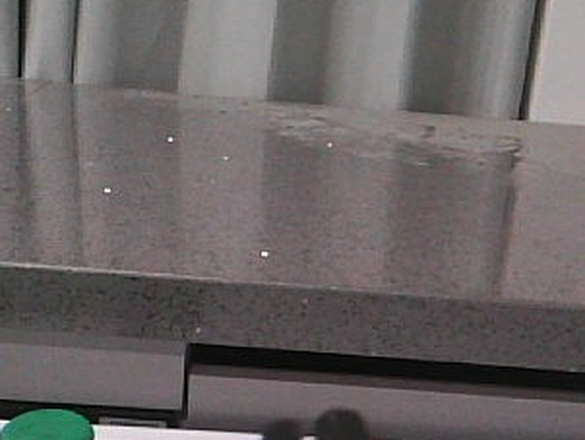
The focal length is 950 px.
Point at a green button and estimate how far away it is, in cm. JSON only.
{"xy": [49, 435], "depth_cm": 39.8}
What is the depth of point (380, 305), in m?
0.535
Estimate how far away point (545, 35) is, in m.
1.137
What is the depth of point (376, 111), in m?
1.134
